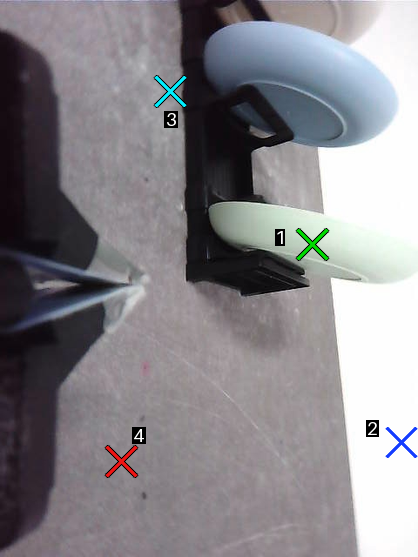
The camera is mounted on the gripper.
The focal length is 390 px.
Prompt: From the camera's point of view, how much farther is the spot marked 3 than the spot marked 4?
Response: The spot marked 3 is farther by 11.9 cm.

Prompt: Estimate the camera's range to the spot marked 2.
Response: 65.5 cm from the camera.

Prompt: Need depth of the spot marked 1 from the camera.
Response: Its depth is about 29.0 cm.

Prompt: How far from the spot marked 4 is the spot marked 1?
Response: Approximately 20.5 cm.

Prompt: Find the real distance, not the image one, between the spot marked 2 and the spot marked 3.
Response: Somewhere around 63.5 cm.

